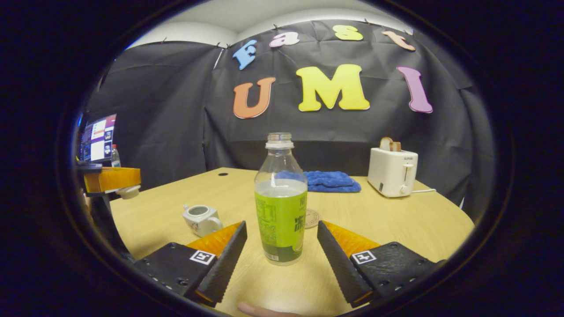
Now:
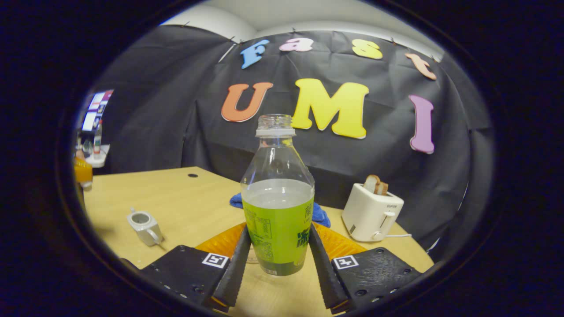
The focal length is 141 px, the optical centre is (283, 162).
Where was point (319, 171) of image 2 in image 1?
[338, 143]
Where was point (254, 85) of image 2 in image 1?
[258, 82]
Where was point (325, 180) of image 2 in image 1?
[345, 150]
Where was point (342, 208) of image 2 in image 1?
[366, 172]
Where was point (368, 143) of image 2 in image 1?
[373, 112]
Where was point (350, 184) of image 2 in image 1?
[367, 149]
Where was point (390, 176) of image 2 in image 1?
[400, 136]
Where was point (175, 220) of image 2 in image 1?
[223, 207]
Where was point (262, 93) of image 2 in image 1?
[268, 88]
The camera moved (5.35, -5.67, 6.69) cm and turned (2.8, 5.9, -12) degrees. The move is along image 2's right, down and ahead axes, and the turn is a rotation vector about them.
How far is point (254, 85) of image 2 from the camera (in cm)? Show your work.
Same point in image 1: (258, 82)
Lens distortion: too large to triangulate
Estimated depth ≈ 76.5 cm
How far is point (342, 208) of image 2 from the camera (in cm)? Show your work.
Same point in image 1: (366, 172)
Lens distortion: too large to triangulate
Estimated depth ≈ 55.9 cm
